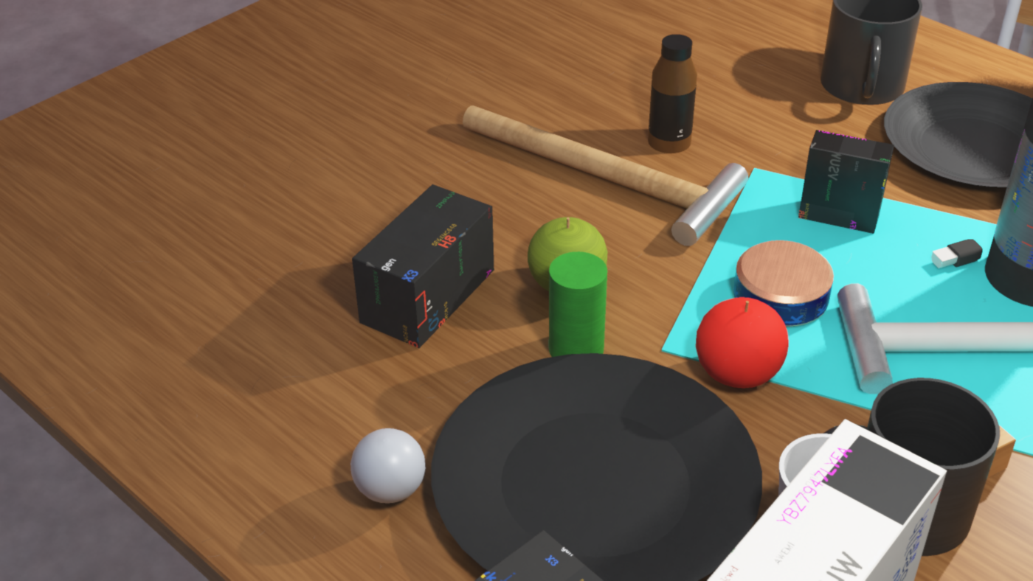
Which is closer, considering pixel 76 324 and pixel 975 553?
pixel 975 553

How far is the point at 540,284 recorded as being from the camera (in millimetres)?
1212

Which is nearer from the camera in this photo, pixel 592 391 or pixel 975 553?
pixel 975 553

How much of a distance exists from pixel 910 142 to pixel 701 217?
0.887ft

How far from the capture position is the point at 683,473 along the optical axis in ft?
3.48

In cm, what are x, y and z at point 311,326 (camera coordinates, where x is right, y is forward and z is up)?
(-18.1, 119.8, -3.2)

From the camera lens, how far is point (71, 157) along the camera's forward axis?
4.581 ft

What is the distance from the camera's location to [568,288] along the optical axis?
3.604 ft

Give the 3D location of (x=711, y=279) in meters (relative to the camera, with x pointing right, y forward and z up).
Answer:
(0.178, 1.237, 0.010)

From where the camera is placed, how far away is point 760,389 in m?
1.13

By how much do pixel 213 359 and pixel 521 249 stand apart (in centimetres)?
30.3

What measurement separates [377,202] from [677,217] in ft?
0.96

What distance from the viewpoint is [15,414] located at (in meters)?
2.10

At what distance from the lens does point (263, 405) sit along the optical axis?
1.12 metres

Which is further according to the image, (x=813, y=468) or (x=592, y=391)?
(x=592, y=391)

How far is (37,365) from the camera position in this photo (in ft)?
3.82

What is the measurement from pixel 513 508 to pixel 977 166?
63.8 cm

